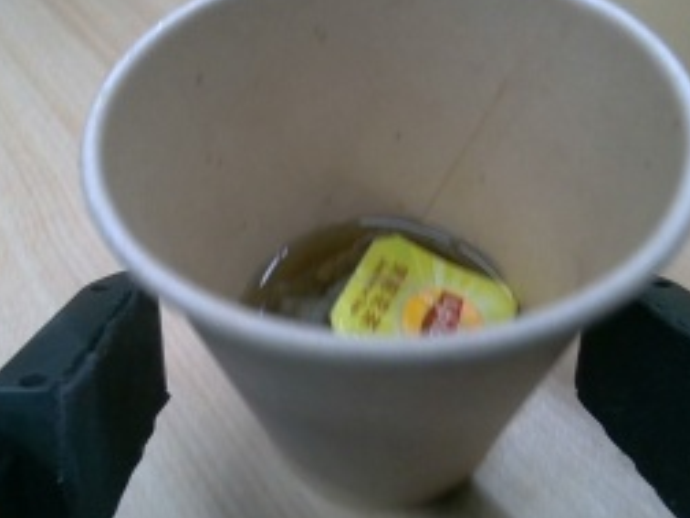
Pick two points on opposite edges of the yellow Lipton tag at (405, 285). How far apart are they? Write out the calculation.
True size ≈ 3.0 cm
Endpoints: (346, 285), (505, 285)
Size in the image = 505 - 346 = 159 px
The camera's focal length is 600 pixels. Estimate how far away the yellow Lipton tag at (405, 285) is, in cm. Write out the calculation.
Distance from the camera = focal length * true size / size in the image = 600 * 3.0 / 159 = 11.3 cm
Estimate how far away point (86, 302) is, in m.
0.080
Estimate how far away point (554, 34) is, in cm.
9.0
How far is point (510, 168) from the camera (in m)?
0.104
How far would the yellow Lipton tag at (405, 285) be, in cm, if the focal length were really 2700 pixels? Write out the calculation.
Distance from the camera = focal length * true size / size in the image = 2700 * 3.0 / 159 = 50.9 cm
